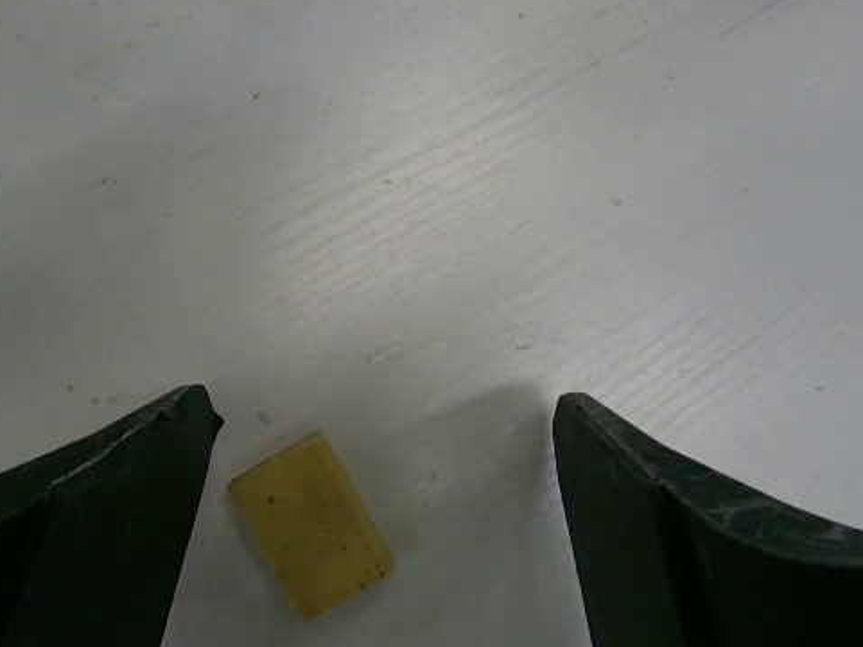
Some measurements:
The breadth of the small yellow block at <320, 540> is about 2.2 centimetres.
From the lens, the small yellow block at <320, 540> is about 14.9 centimetres away.
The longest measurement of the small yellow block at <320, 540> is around 3.4 centimetres.
